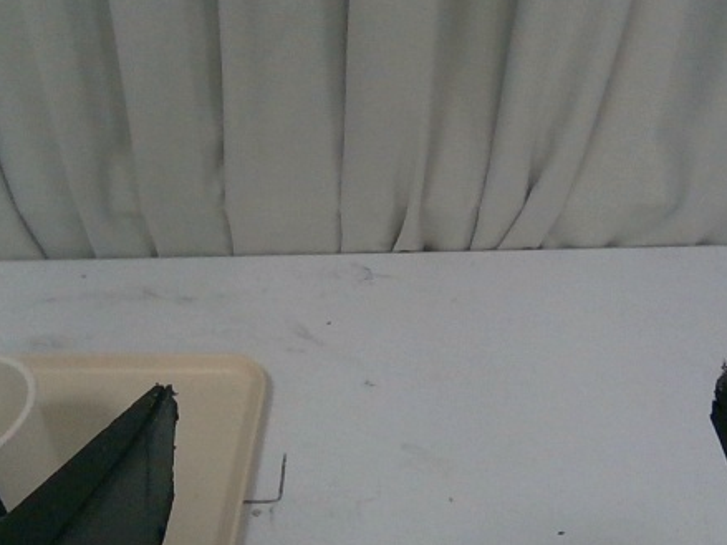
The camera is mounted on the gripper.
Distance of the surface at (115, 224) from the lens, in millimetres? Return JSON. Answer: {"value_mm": 603}
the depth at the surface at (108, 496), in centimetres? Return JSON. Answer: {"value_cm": 7.9}
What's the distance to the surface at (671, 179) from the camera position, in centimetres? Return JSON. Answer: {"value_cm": 58.7}
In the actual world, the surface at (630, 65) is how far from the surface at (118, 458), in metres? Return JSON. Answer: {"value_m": 0.529}
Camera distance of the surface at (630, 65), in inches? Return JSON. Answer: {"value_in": 20.2}
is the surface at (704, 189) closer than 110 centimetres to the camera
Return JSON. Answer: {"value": true}
